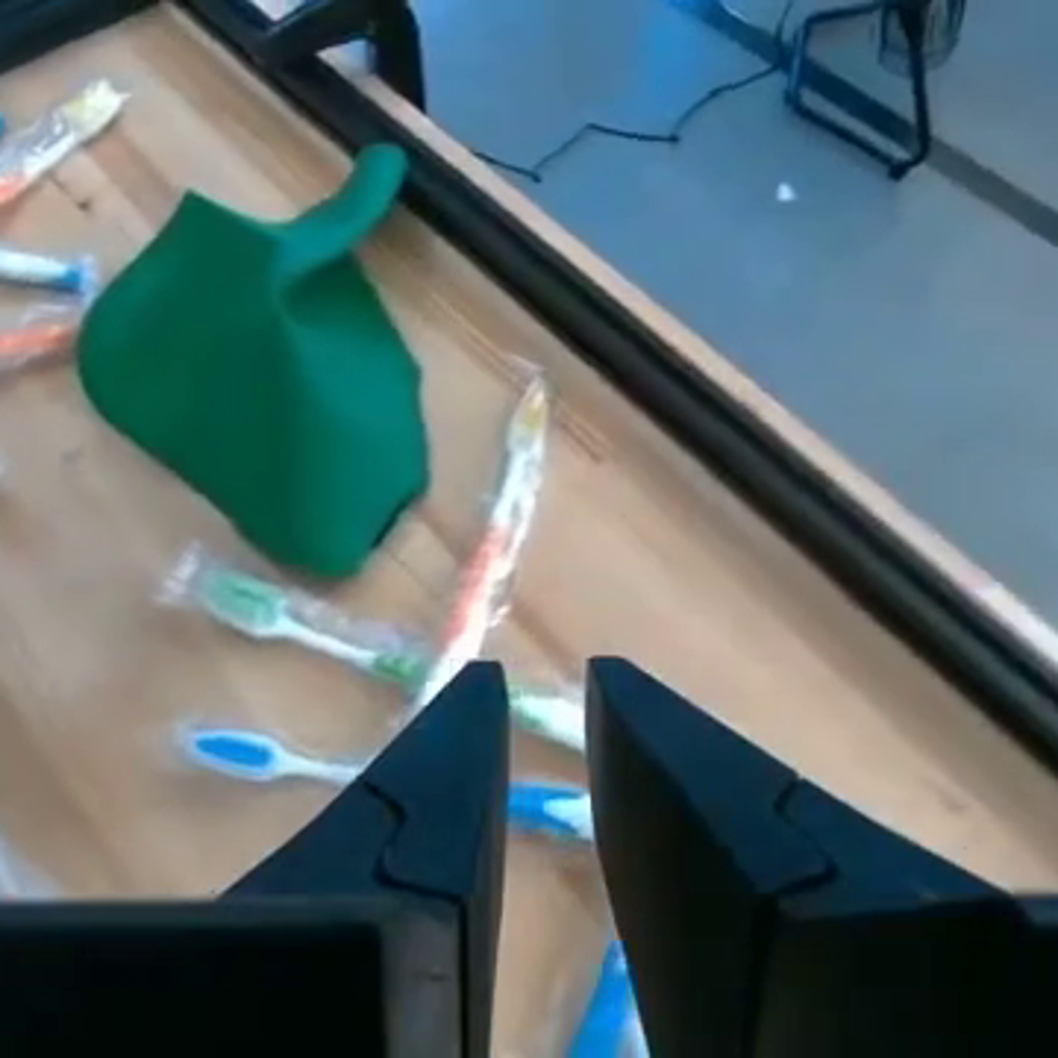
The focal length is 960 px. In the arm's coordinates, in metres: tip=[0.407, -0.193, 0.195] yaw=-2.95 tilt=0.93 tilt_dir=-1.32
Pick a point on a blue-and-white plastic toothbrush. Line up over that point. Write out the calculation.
Blue-and-white plastic toothbrush: pixel (551, 809)
Where the gripper would land: (557, 959)
Error right in the image ≈ 0.000 m
Error up in the image ≈ 0.041 m
Image right, in the arm's axes = (cos(yaw), sin(yaw)) = (cos(-2.95), sin(-2.95)) = (-0.982, -0.190)
Image up, in the arm's axes = (-sin(yaw), cos(yaw)) = (0.190, -0.982)
Move = error right * image right + error up * image up = 0.000 * (-0.982, -0.190) + 0.041 * (0.190, -0.982) = (0.008, -0.040) m
Goal = tip + move = (0.407, -0.193) + (0.008, -0.040) = (0.415, -0.233) m
Length of the move = sqrt(0.008^2 + (-0.040)^2) = 0.041 m
Already lined up (within 0.02 m)? 0.041 >= 0.02, so no
